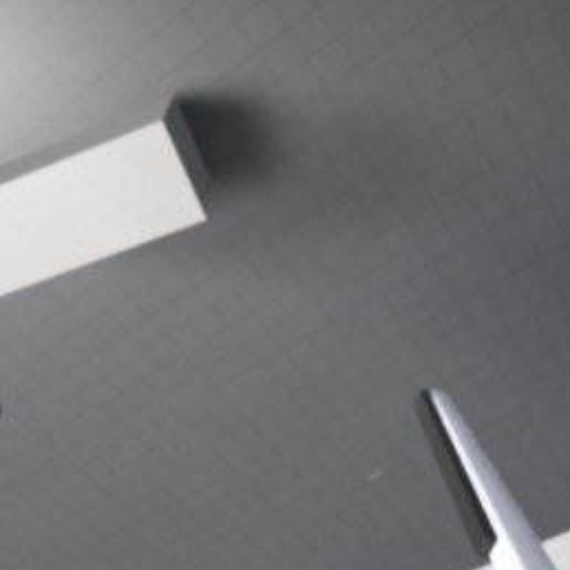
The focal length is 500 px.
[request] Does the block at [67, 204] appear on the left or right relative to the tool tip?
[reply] Easy: left.
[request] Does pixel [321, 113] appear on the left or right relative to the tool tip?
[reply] Easy: right.
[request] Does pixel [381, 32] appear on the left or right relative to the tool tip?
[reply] Easy: right.
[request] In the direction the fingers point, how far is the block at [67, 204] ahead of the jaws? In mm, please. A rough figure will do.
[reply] The block at [67, 204] is 43 millimeters ahead.
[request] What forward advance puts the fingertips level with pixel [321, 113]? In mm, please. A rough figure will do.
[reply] 77 millimeters ahead.
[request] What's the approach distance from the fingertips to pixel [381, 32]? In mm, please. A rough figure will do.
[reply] Around 79 millimeters forward.
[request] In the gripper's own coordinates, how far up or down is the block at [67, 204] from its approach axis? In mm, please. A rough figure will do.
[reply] It's 17 millimeters up.
